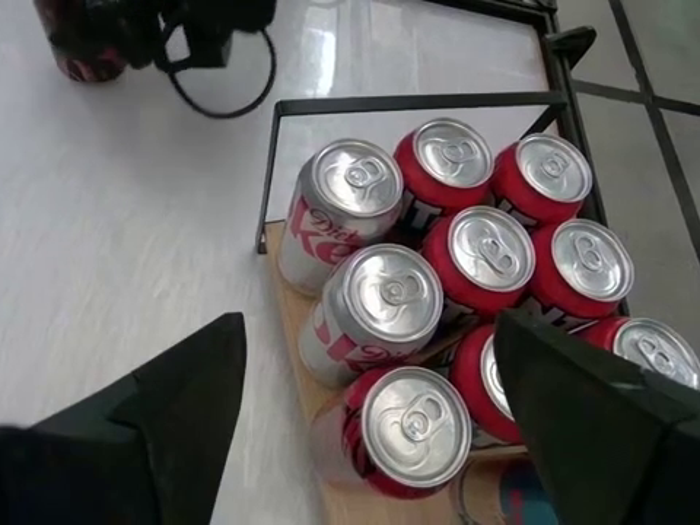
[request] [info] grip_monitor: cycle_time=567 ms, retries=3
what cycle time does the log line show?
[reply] the log line shows a cycle time of 567 ms.
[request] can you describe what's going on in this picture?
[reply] a group of soda cans, some red and some silver, stands close together next to a thin black frame. dark gripper fingers reach in from the bottom corners, and there's a pale surface to the left and grey tiles with dark lines at the upper right.
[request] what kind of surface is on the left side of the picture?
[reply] a smooth, pale, shiny surface
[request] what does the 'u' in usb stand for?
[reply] universal
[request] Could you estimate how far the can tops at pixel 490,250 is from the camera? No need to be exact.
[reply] The distance from the camera to the can tops at pixel 490,250 comes out to 0.28 metres.
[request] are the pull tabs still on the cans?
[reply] yes, you can see the tabs on the can lids.
